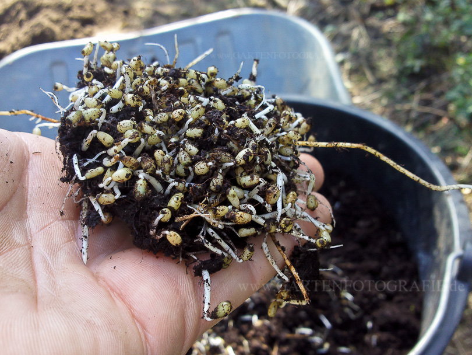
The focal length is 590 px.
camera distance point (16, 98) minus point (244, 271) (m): 0.096
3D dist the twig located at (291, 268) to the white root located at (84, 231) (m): 0.074
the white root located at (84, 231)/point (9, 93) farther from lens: point (9, 93)
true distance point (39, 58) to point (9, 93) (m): 0.024
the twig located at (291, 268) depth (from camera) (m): 0.208
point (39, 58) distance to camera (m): 0.312
